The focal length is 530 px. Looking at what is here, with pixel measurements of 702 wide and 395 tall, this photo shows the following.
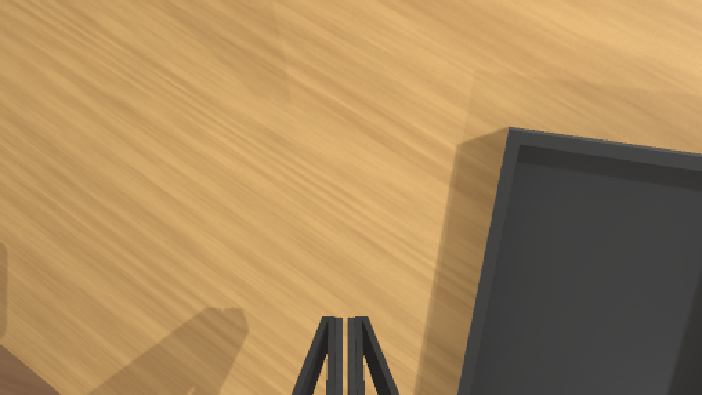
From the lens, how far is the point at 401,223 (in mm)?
174

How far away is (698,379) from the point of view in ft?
0.51

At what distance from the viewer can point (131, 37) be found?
0.19m

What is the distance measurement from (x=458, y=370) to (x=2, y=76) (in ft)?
0.69

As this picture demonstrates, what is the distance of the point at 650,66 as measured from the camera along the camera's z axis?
147mm

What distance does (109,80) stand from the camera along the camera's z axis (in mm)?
196

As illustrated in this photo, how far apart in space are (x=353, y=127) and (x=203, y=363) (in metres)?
0.11

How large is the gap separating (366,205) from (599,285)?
0.07m

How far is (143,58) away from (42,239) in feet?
0.30

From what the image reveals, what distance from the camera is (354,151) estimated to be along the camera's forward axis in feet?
0.57

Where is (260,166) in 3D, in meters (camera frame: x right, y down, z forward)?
(-0.032, -0.011, 0.185)

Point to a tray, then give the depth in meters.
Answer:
[618, 293], 0.157 meters

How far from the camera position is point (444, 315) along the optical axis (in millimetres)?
176

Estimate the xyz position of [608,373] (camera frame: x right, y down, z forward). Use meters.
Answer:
(0.077, 0.053, 0.161)

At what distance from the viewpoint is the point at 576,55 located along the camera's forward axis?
151mm
